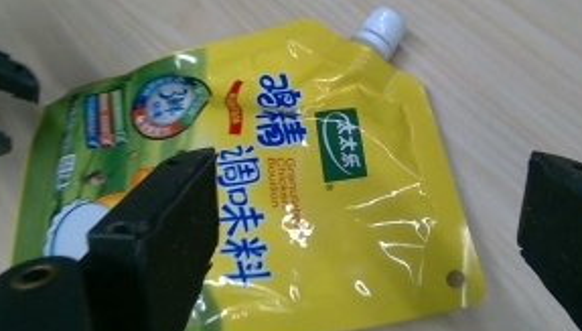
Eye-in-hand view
Along the viewing direction, how far away is the spot at [463, 3]? Use metres. No need to be exact. Number only.
0.22
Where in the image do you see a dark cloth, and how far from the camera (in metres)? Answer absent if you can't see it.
absent
Looking at this photo, what's the depth of the spot at [106, 281]? Use metres. No need to be exact. Number only.
0.07
The pouch located at [303, 173] to the spot at [1, 161], how far? Use metres. No need to be exact. Number only. Answer absent if you can't see it.
0.18
